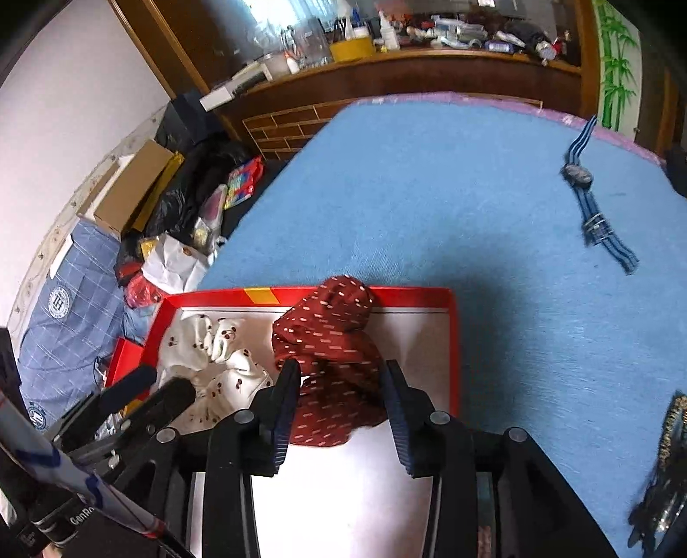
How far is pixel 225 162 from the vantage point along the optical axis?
0.909 meters

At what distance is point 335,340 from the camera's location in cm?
14.3

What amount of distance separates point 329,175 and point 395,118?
167 millimetres

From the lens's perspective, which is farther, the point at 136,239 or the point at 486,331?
the point at 136,239

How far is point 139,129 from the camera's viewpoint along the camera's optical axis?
0.916 metres

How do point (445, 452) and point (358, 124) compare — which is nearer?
point (445, 452)

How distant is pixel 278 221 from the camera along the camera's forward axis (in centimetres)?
29.3

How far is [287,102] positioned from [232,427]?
2.809ft

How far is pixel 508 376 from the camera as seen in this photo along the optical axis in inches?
5.39

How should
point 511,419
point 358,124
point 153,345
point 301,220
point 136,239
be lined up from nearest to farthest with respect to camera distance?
point 511,419 < point 153,345 < point 301,220 < point 358,124 < point 136,239

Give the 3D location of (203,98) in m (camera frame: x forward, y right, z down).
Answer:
(0.755, -0.534, -0.712)

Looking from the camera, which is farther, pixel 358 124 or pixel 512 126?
pixel 358 124

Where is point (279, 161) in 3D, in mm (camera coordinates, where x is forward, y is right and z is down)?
(880, -228, -429)

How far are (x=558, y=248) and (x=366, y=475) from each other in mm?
223

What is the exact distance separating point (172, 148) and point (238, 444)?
1263 mm

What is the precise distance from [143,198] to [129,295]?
1.094 feet

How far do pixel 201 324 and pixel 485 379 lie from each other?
20.2 centimetres

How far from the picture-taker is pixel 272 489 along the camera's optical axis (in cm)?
12.9

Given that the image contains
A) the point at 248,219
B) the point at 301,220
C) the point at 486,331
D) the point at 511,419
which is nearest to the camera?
the point at 511,419

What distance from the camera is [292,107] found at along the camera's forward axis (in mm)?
683

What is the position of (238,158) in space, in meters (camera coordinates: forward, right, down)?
(0.937, -0.418, -0.490)

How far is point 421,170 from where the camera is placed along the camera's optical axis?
0.269 m

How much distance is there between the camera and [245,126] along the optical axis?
0.873 m
